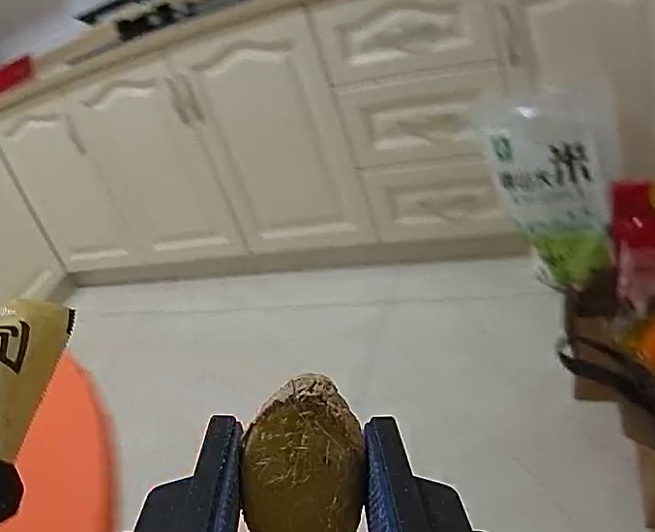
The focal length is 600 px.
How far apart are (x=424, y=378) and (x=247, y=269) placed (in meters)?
0.732

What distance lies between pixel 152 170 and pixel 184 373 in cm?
59.7

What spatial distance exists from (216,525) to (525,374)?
121.9 centimetres

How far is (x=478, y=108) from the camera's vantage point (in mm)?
1280

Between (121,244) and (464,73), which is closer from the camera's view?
(464,73)

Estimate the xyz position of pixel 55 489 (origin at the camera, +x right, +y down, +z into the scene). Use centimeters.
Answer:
(-16.3, 13.5, 31.6)

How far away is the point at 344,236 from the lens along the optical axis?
64.31 inches

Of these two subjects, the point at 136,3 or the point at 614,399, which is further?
the point at 136,3

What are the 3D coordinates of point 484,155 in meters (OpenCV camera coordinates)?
(0.373, -0.264, 1.372)

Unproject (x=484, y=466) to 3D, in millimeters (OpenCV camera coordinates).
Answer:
(299, 375, 1054)

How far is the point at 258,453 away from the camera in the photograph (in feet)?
0.357

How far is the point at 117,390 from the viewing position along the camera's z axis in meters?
1.527

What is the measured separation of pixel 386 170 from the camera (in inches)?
58.10

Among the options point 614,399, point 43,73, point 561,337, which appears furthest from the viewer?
point 43,73

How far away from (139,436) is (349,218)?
782 mm

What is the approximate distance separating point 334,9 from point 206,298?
0.936 meters

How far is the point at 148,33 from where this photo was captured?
1.453m

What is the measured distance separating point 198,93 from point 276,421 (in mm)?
1485

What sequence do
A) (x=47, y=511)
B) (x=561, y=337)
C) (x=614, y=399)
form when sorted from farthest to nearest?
(x=561, y=337)
(x=614, y=399)
(x=47, y=511)

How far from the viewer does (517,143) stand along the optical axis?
4.042ft

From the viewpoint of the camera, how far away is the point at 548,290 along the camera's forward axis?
4.574 ft

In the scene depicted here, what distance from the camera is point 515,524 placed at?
3.057 ft

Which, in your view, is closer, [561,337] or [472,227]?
[561,337]
